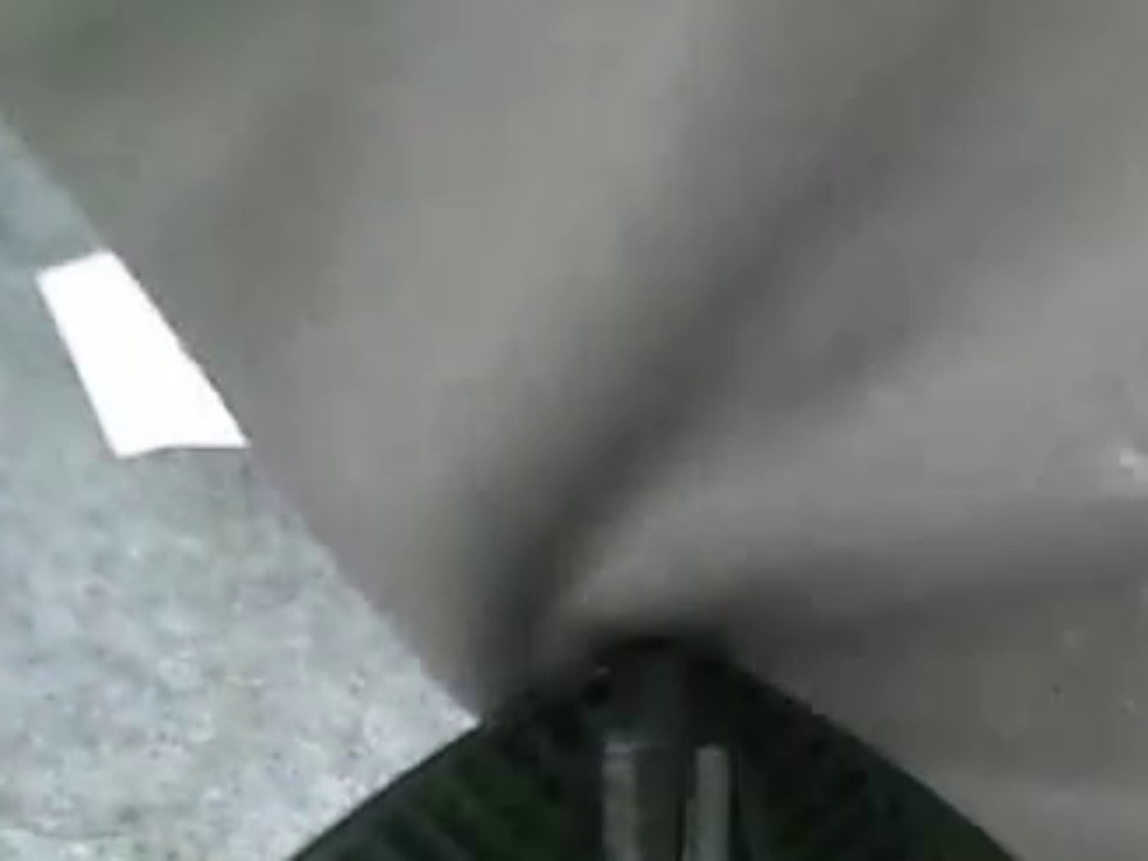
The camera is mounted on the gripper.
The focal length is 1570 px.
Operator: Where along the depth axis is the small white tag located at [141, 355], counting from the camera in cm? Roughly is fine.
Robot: approximately 12cm
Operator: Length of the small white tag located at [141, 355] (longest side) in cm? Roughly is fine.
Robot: approximately 2cm
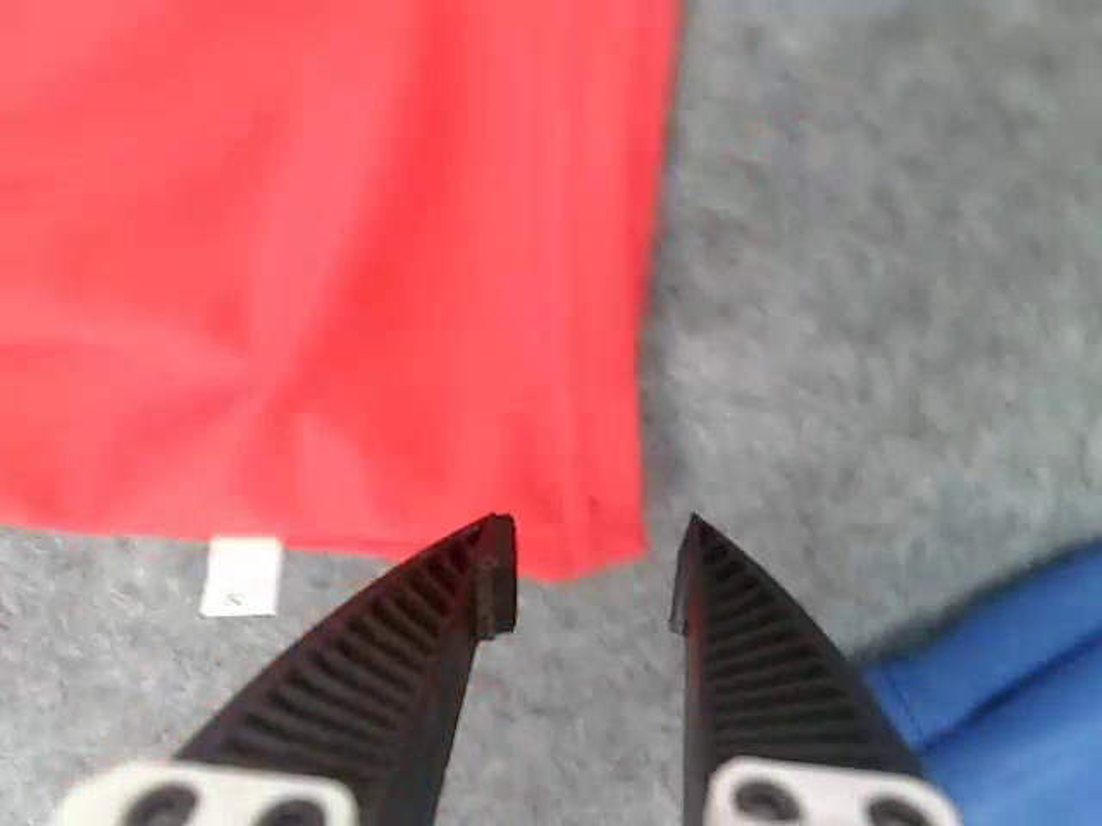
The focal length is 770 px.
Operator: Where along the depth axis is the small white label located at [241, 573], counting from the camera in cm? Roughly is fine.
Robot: approximately 19cm
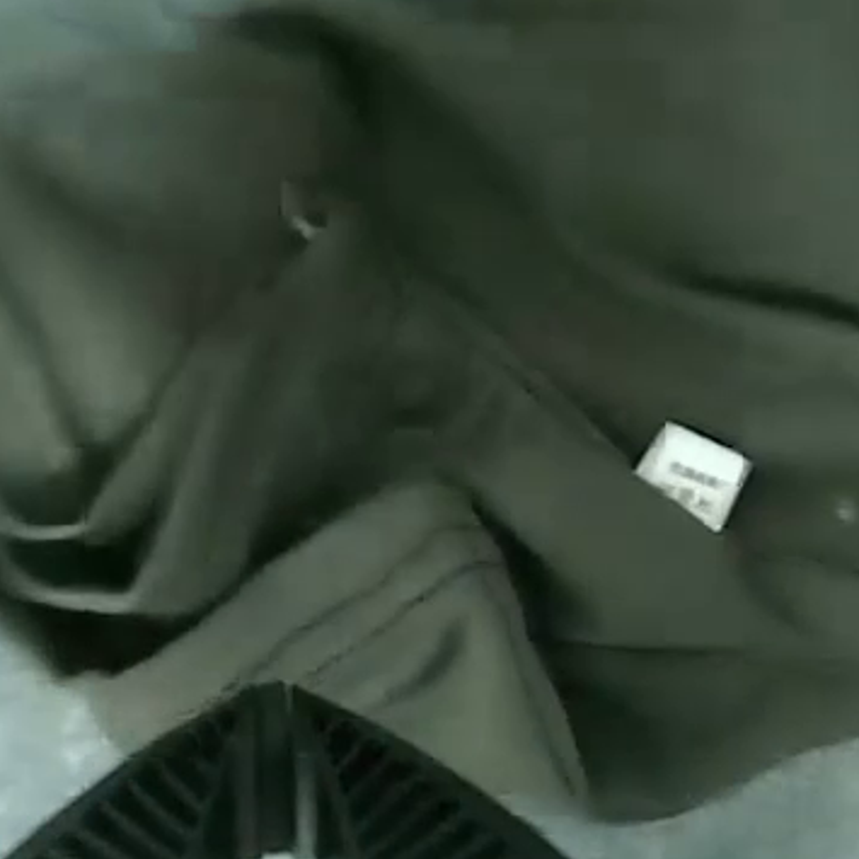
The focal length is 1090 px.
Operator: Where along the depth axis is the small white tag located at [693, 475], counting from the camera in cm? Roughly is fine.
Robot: approximately 18cm
